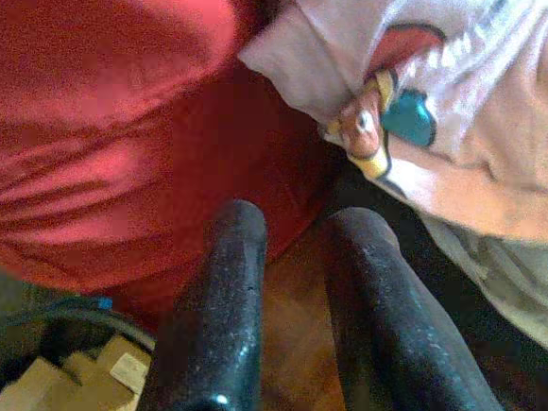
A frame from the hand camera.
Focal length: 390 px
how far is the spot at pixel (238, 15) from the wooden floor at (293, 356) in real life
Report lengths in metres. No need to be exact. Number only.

0.50

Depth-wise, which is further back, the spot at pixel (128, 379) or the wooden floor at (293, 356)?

wooden floor at (293, 356)

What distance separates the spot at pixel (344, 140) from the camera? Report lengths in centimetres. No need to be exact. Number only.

27

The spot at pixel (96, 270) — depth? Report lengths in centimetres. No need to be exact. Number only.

33

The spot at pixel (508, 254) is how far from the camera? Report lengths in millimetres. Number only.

350

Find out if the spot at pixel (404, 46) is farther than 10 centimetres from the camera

yes

